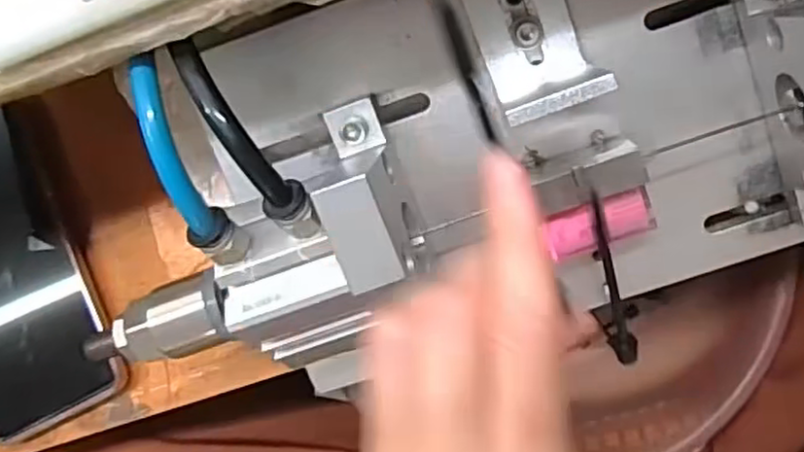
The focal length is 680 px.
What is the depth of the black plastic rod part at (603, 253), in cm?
27.7
